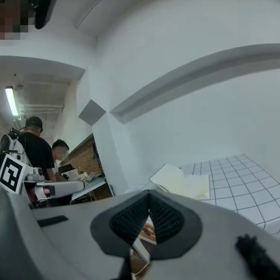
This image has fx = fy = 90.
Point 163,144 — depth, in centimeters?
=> 81.2 cm.
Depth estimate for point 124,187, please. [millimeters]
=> 906 mm.
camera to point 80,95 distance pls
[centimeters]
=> 99.5 cm.
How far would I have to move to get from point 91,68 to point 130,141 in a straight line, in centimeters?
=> 99.5 cm.
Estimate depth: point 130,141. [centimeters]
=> 103.0 cm.
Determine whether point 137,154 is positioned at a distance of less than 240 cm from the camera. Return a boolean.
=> True
